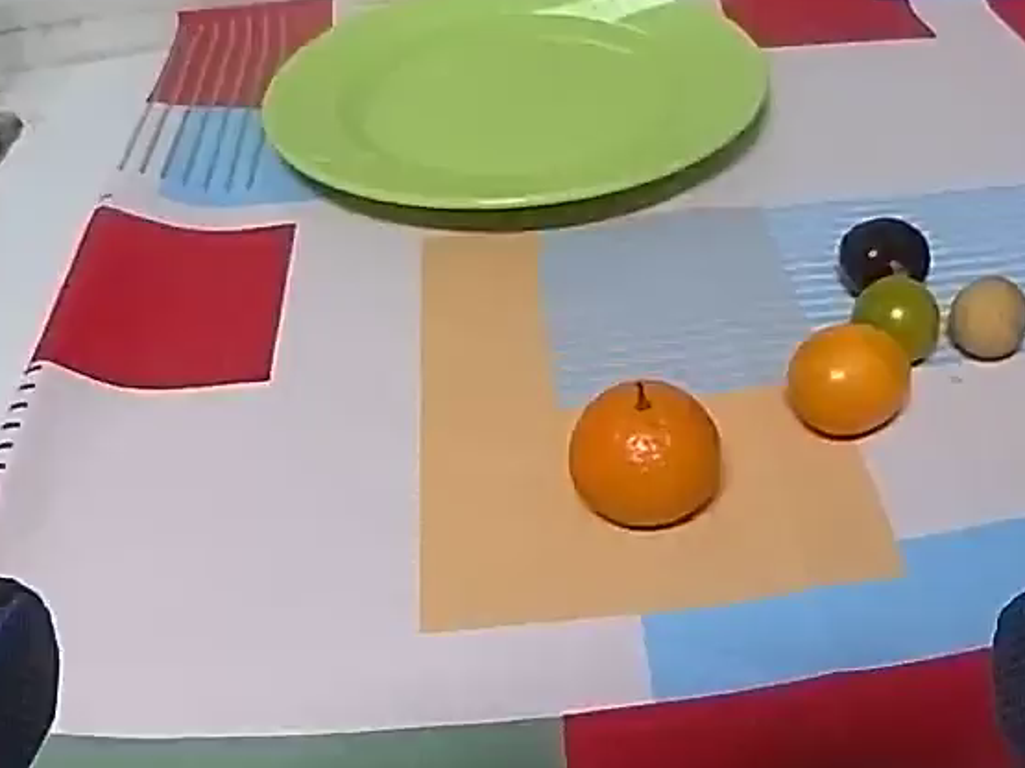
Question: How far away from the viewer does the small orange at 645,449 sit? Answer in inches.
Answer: Depth: 11 inches.

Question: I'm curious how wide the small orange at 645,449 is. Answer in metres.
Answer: About 0.04 metres across.

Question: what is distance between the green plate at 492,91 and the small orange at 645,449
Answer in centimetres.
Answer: Estimated: 26 centimetres.

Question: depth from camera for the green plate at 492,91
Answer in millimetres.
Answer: I'd estimate 503 millimetres.

